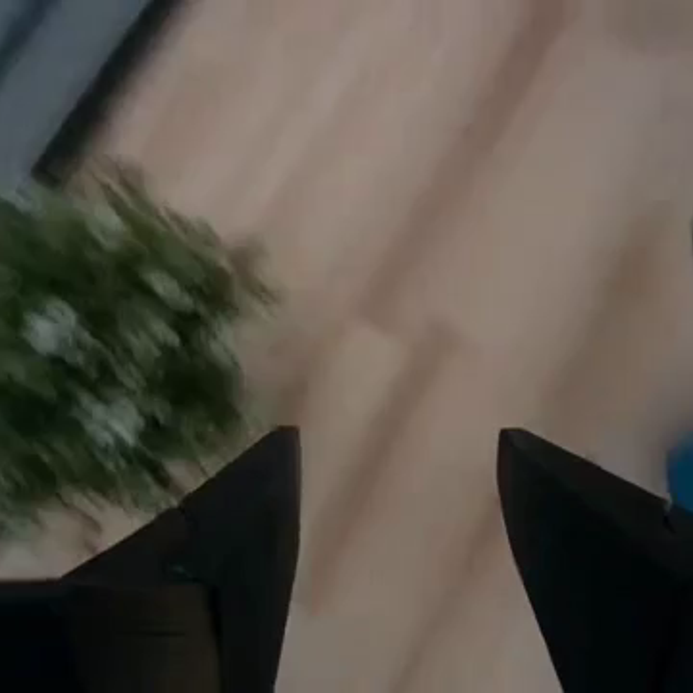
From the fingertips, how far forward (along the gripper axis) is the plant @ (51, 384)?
approx. 116 millimeters
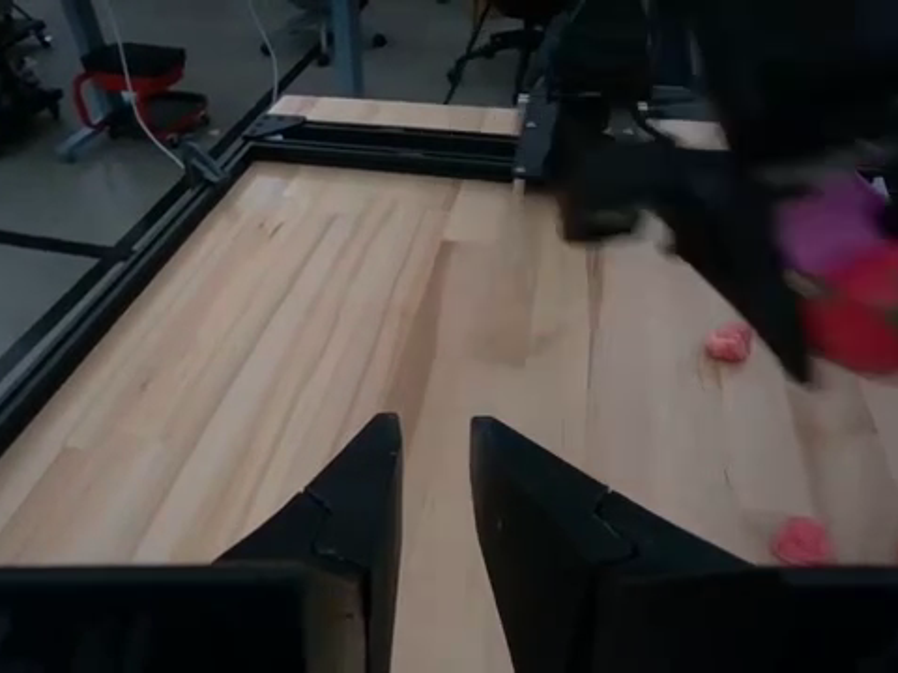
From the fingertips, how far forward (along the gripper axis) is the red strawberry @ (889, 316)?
approx. 95 millimeters
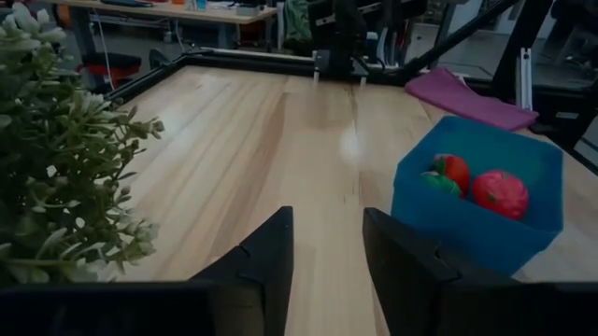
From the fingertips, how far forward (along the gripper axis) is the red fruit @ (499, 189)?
approx. 138 millimeters
